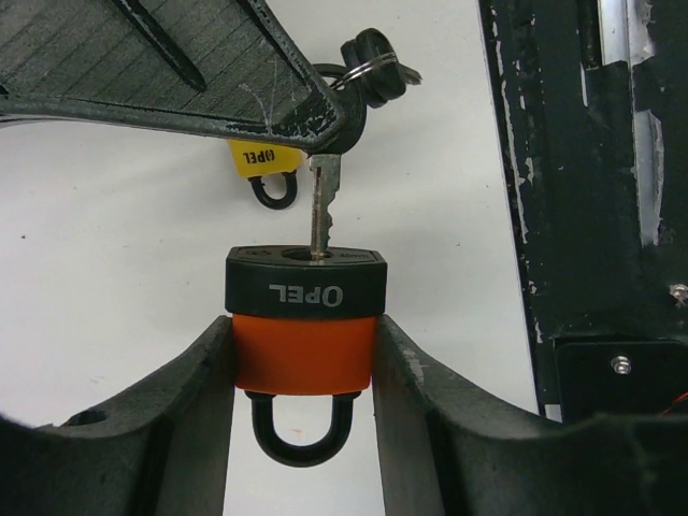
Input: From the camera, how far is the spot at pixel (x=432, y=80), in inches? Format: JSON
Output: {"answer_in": 10.9}
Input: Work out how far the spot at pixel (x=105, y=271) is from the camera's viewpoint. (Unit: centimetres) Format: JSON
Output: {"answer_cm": 43.7}
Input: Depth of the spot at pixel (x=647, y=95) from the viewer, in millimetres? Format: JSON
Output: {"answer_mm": 241}
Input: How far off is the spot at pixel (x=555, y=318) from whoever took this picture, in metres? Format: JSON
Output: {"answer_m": 0.301}
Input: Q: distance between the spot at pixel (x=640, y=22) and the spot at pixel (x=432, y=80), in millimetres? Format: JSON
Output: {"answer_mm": 101}
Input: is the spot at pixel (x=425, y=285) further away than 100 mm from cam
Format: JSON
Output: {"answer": true}
